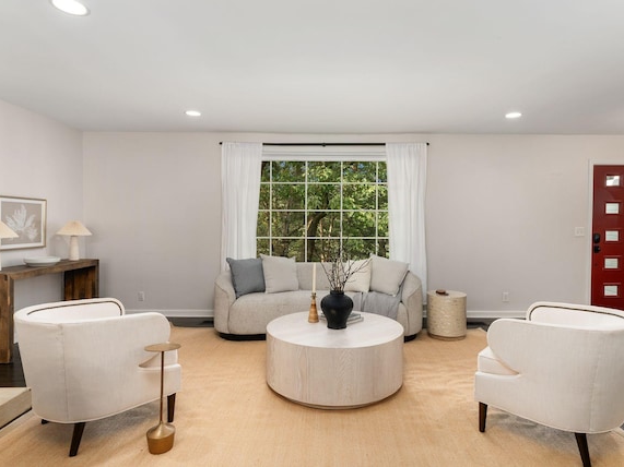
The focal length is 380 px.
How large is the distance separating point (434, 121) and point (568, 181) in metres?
2.08

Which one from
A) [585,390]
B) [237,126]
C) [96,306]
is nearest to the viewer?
[585,390]

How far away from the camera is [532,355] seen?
77.3 inches

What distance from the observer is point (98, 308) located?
8.50 feet

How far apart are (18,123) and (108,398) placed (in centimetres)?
339

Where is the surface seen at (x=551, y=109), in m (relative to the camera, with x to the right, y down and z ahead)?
(2.40, -1.24, 3.75)

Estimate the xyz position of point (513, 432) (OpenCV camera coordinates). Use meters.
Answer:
(1.18, 1.17, 2.22)

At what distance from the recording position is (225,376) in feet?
10.2

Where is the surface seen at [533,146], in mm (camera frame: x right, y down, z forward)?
(2858, -1119, 4841)

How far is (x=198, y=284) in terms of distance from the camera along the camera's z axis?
198 inches

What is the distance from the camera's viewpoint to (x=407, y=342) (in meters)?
3.97

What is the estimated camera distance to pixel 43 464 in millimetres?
1986

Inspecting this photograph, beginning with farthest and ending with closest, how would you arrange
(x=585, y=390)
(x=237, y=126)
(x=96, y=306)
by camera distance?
(x=237, y=126)
(x=96, y=306)
(x=585, y=390)

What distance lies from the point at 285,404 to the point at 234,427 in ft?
1.33

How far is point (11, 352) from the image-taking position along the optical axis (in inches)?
135

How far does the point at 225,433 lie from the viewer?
89.1 inches

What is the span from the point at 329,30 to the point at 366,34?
0.23 metres

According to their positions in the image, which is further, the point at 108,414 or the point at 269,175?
the point at 269,175

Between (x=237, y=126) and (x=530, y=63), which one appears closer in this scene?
(x=530, y=63)

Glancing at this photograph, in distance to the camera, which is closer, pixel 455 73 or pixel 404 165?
pixel 455 73

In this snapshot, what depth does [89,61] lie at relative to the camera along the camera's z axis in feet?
9.27

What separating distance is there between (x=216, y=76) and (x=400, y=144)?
102 inches

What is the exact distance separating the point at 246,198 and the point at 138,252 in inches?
62.1
